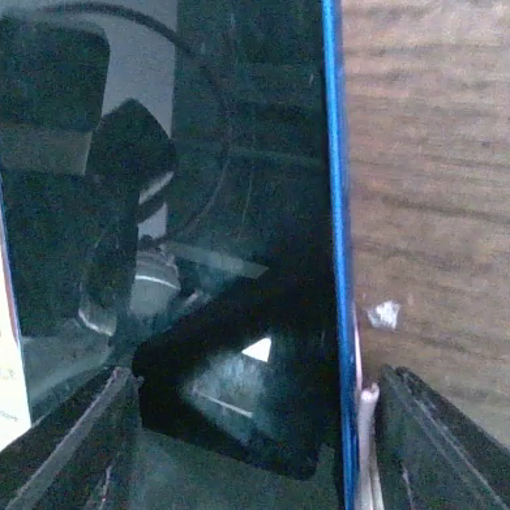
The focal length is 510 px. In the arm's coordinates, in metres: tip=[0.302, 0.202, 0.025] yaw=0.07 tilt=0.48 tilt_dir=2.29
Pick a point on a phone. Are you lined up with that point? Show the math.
Phone: at (157, 47)
Where the gripper would land: (257, 397)
Gap right in the picture ≈ -0.017 m
Gap up in the picture ≈ 0.064 m
Picture right, in the arm's axes = (cos(yaw), sin(yaw)) = (cos(0.07), sin(0.07)) = (0.998, 0.070)
Picture up, in the arm's axes = (-sin(yaw), cos(yaw)) = (-0.070, 0.998)
Move = gap right * picture right + gap up * picture up = -0.017 * (0.998, 0.070) + 0.064 * (-0.070, 0.998) = (-0.021, 0.063) m
Target = tip + move = (0.302, 0.202) + (-0.021, 0.063) = (0.281, 0.265) m
Length of the move = sqrt((-0.021)^2 + 0.063^2) = 0.066 m
Lined up (within 0.02 m)? 0.066 >= 0.02, so no
